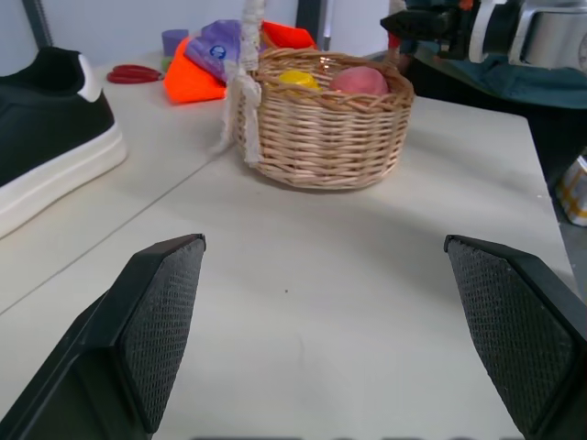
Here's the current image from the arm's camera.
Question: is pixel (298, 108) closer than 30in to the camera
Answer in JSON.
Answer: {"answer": true}

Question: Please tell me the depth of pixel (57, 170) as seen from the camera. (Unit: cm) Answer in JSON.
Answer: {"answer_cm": 32.5}

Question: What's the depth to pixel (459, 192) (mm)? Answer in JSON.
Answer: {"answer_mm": 407}

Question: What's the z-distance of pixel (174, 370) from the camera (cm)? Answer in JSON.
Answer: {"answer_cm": 7.7}

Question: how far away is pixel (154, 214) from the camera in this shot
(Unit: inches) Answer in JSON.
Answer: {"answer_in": 12.9}

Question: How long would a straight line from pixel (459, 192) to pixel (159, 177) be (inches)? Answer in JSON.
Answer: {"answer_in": 13.0}

